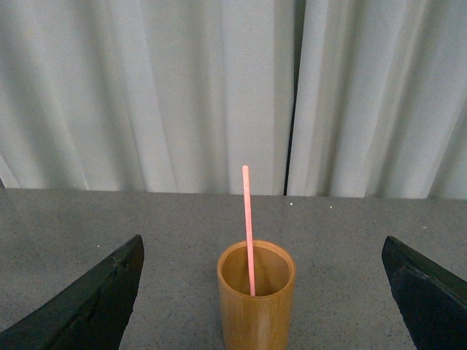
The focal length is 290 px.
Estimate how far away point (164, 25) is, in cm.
48.7
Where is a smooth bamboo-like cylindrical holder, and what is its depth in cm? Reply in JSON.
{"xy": [255, 321], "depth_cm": 27.9}
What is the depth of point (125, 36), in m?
0.500
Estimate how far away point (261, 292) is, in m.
0.356
